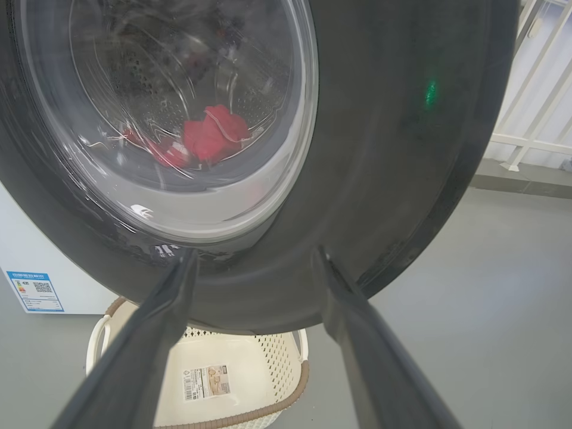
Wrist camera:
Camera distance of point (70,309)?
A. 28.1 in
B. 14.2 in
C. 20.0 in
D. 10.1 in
C
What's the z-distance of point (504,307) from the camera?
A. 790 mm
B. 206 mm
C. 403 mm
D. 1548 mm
A
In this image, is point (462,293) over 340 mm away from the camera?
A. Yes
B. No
A
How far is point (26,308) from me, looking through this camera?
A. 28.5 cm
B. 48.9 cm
B
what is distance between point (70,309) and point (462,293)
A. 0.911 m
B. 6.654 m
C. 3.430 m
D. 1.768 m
A
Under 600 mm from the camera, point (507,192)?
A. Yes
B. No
B
